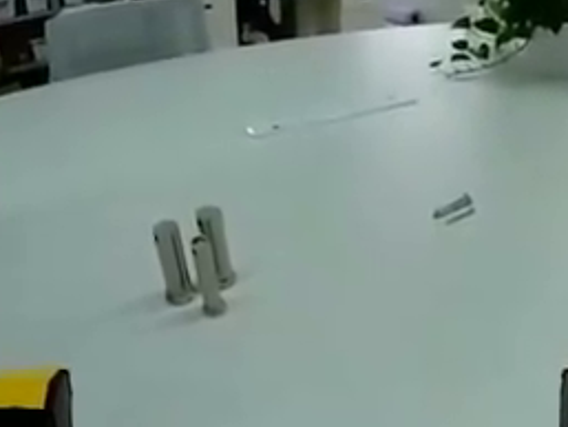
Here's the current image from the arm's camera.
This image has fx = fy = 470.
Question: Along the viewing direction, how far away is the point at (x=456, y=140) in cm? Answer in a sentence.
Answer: The image puts the point at (x=456, y=140) at a depth of 59.4 centimetres.

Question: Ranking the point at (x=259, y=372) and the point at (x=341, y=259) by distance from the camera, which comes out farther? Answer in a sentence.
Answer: In terms of distance to the camera, between the point at (x=259, y=372) and the point at (x=341, y=259) the larger belongs to the point at (x=341, y=259).

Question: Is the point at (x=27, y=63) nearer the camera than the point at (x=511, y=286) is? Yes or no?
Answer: No.

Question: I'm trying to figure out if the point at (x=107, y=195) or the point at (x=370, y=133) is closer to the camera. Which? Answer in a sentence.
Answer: The point at (x=107, y=195) and the point at (x=370, y=133) differ in depth, and the closer of them is the point at (x=107, y=195).

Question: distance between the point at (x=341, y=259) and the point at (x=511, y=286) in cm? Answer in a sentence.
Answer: The vector from the point at (x=341, y=259) to the point at (x=511, y=286) has a length of 14.4 centimetres.

